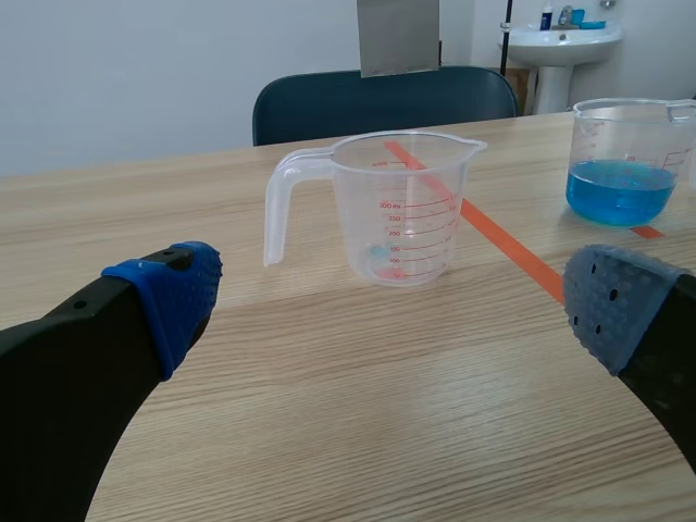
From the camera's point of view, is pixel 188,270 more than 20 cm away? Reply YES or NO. NO.
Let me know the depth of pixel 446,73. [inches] Around 27.9 in.
